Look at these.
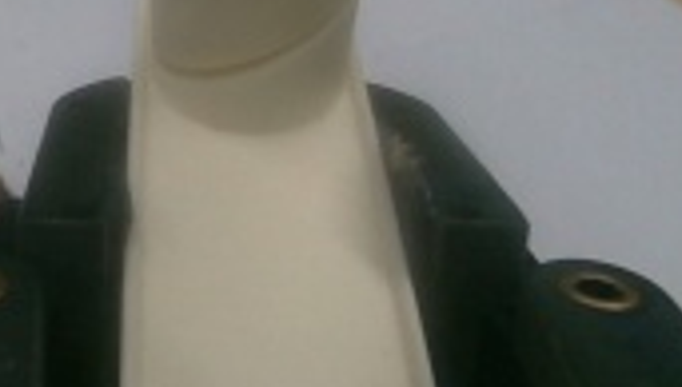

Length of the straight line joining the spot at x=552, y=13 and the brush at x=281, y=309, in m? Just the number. 0.302
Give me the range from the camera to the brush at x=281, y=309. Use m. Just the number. 0.081
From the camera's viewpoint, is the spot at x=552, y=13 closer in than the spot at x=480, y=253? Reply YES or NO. NO.
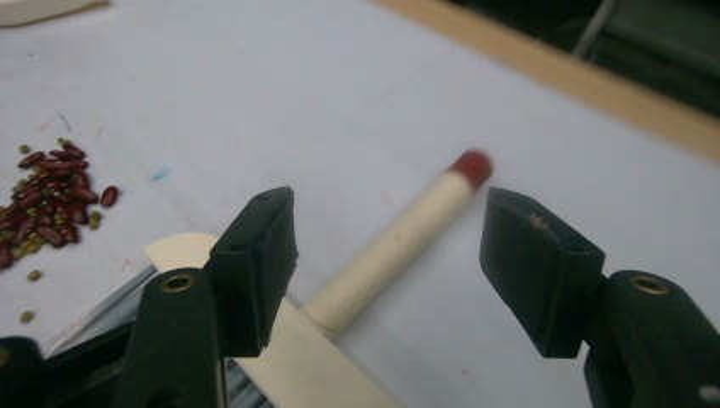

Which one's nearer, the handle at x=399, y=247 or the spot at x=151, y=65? handle at x=399, y=247
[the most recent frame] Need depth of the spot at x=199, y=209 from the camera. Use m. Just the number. 0.212
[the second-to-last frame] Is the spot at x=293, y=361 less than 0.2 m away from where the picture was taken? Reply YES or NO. YES.
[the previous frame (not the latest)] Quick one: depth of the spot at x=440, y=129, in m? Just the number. 0.099
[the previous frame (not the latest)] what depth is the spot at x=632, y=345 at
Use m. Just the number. 0.071
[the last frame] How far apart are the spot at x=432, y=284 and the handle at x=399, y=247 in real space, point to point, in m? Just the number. 0.026
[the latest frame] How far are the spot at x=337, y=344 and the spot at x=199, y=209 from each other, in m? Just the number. 0.110
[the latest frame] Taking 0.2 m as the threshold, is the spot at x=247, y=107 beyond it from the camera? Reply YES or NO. YES.
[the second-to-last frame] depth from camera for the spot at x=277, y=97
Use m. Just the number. 0.098
